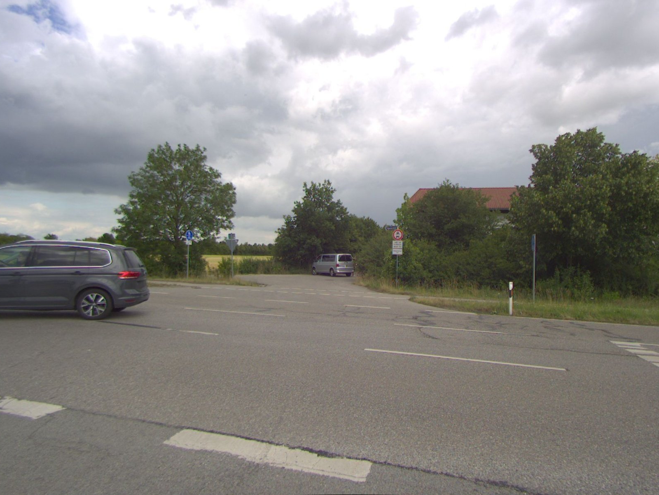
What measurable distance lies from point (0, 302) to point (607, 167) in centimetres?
2331

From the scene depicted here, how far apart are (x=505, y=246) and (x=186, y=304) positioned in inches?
654

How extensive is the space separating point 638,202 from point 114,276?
824 inches

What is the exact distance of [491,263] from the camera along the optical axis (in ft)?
74.4

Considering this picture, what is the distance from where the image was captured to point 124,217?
25308mm

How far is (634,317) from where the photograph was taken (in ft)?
37.6

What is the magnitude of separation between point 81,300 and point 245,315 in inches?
136

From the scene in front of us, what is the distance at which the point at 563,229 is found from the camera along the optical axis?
61.5 ft

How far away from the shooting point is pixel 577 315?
1176 centimetres

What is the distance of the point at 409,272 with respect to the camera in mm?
22706

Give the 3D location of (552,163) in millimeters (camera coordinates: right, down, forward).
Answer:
(11295, -4070, 19913)

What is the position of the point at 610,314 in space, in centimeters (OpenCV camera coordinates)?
(848, 196, 1175)

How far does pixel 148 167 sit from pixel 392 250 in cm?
1749

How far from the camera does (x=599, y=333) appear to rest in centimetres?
877

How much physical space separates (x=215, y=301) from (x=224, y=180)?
18.8 metres

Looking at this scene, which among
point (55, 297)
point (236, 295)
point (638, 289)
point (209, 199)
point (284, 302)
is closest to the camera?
point (55, 297)

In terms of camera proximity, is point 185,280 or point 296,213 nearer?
point 185,280

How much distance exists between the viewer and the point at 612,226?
61.6ft

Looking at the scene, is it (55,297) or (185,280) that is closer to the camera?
(55,297)

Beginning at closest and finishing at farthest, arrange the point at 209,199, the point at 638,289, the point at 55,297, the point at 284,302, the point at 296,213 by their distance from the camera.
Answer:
the point at 55,297 → the point at 284,302 → the point at 638,289 → the point at 209,199 → the point at 296,213

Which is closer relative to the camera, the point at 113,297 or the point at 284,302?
the point at 113,297

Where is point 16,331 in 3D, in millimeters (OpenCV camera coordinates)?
(-5376, 1383, 7310)

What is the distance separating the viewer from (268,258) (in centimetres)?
4231
